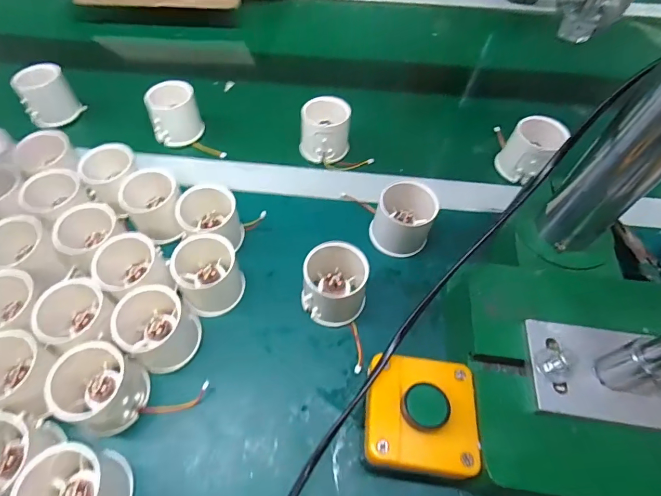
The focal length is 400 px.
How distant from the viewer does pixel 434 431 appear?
0.26 m

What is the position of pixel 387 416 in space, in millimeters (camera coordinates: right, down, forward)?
(36, 110, 263)

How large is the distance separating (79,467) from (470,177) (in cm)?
78.1

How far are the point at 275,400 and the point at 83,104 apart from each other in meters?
0.44

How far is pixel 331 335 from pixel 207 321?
0.352ft

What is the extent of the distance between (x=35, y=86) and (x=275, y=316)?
388mm

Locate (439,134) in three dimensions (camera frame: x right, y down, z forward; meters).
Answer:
(0.218, -0.229, 0.830)

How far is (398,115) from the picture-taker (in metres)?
0.83

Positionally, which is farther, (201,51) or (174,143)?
(201,51)

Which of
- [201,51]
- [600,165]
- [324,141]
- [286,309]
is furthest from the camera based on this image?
[201,51]

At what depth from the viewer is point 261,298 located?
358 mm

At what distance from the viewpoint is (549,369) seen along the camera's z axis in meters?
0.27

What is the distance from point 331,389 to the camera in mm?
321

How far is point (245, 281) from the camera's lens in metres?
0.36

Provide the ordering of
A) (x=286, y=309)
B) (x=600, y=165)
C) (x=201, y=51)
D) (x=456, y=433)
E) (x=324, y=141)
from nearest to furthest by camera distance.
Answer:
(x=456, y=433), (x=600, y=165), (x=286, y=309), (x=324, y=141), (x=201, y=51)

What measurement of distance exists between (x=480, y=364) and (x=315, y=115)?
29.4 cm

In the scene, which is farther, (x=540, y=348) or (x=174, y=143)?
(x=174, y=143)

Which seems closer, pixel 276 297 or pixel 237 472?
pixel 237 472

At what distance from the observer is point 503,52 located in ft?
2.43

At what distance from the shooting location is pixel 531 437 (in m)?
0.26

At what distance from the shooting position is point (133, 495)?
272 mm

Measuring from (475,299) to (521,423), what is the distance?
8.6 centimetres

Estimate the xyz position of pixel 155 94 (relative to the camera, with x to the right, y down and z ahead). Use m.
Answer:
(-0.193, -0.168, 0.425)
